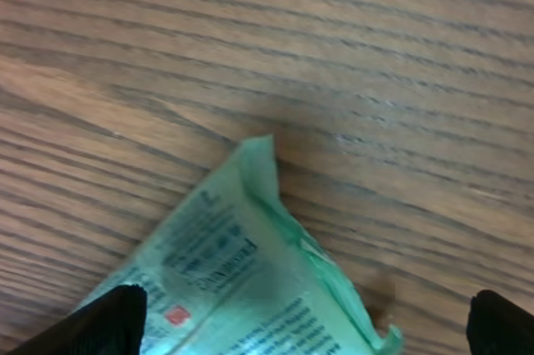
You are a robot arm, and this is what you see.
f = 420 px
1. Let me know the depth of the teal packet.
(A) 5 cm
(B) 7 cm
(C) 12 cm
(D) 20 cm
(C)
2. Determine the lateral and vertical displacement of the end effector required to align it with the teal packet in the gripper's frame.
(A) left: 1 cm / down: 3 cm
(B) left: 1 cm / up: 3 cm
(A)
